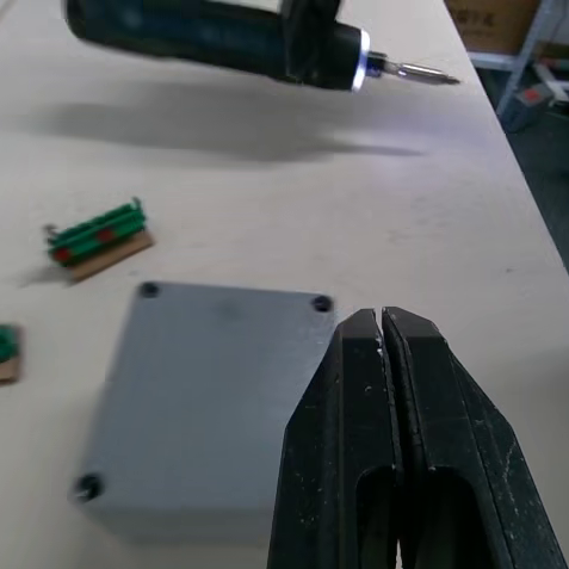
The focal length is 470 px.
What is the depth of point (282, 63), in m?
0.28
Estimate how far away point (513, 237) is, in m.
0.29
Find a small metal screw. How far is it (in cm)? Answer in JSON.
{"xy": [322, 303], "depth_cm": 17.3}
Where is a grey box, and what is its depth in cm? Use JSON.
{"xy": [216, 364], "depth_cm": 15.3}
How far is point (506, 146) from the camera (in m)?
0.35
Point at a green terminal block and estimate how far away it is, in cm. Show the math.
Pixel: (78, 243)
Edges: (49, 251), (144, 217)
Span in pixels = sqrt((144 - 49)**2 + (251 - 217)**2) = 101 px
Physical span ~ 4.7 cm
Distance from the camera = focal length * physical span / span in pixels = 470 * 4.7 / 101 = 21.9 cm
